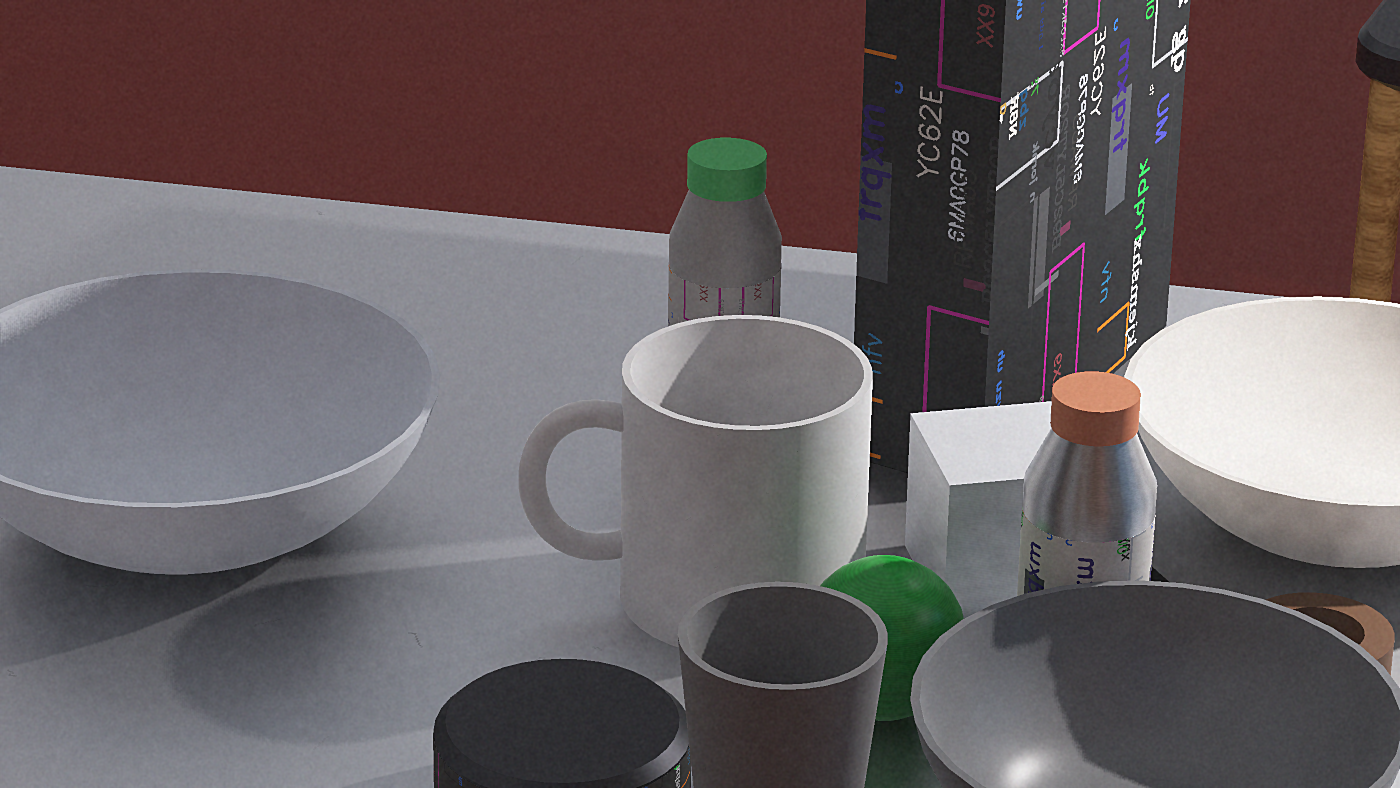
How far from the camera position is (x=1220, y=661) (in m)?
1.445

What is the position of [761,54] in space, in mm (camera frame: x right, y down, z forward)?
(57, -317, 3971)

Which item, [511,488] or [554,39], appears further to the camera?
[554,39]

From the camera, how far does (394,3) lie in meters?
4.067

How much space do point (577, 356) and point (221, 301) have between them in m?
0.151

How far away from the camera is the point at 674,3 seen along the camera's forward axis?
407.8 centimetres

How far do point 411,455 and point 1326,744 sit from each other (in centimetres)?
39.7

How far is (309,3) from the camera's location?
13.334 feet

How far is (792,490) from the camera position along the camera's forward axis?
147.4 cm

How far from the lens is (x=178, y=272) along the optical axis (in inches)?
64.63

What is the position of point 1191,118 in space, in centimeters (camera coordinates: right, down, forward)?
(44.6, -25.0, 385.5)

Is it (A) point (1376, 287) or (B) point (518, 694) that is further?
(A) point (1376, 287)

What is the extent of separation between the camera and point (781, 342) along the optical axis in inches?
60.52

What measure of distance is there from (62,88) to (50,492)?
243.7 centimetres

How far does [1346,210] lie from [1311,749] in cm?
231.3

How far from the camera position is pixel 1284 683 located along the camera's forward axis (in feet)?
4.700

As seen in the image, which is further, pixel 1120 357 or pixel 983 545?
pixel 1120 357
